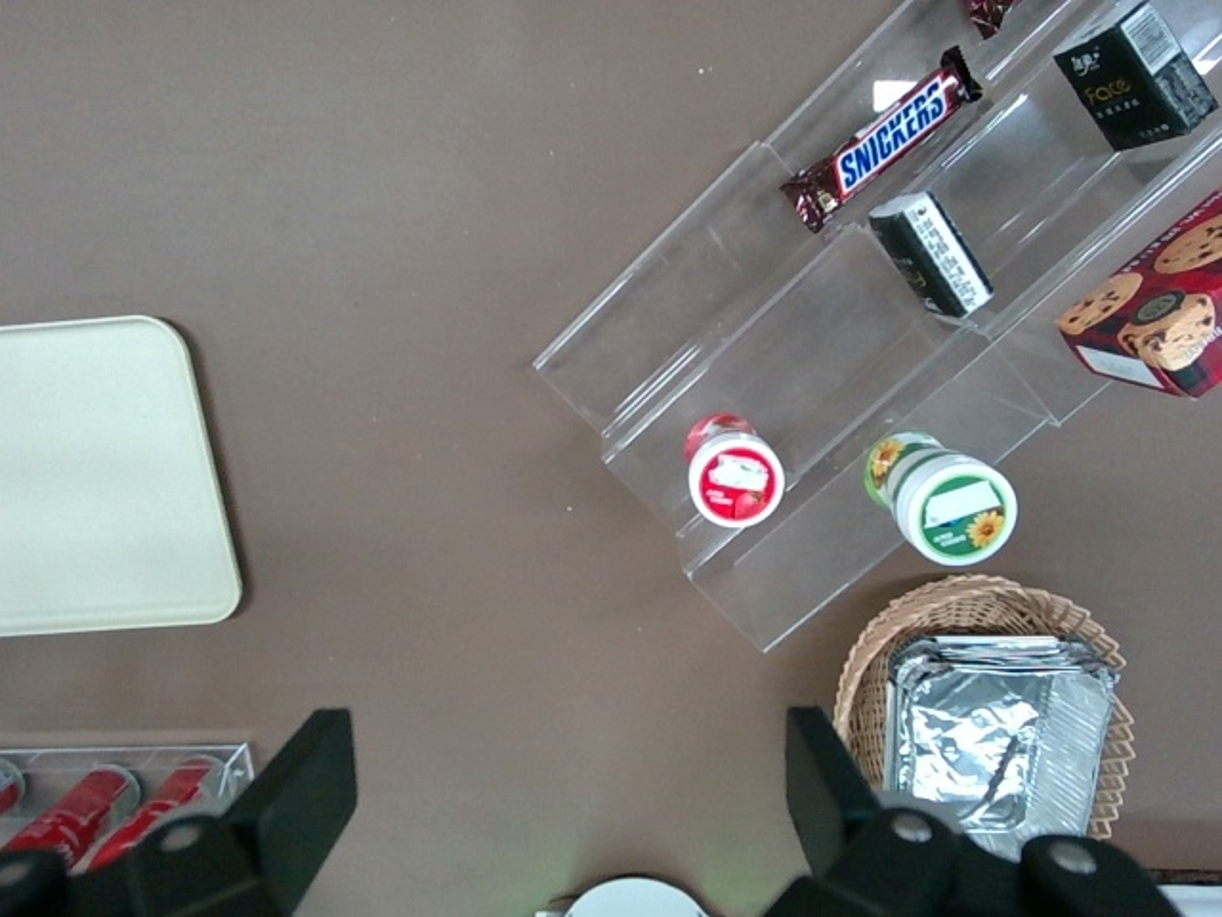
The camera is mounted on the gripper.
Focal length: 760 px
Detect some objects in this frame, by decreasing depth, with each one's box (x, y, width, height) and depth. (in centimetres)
- wicker basket: [834, 577, 300, 262]; 62.1 cm
- clear plastic bin: [537, 0, 685, 650]; 57.9 cm
- chocolate bar: [781, 48, 200, 183]; 47.0 cm
- small black box: [869, 193, 124, 124]; 41.6 cm

